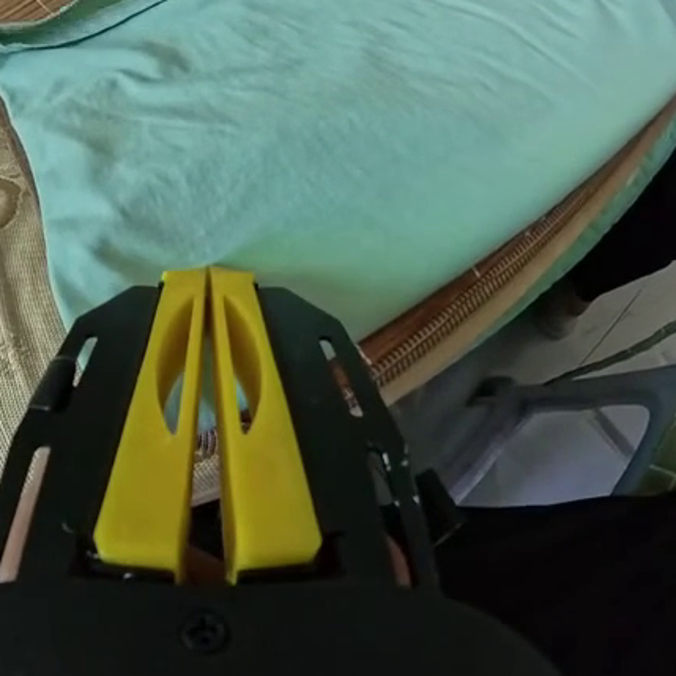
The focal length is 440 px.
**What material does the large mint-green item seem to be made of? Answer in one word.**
Fabric

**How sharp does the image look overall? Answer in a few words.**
Somewhat soft and blurry

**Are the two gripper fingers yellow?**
Yes, both gripper fingers are yellow.

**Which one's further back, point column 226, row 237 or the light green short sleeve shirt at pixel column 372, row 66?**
light green short sleeve shirt at pixel column 372, row 66

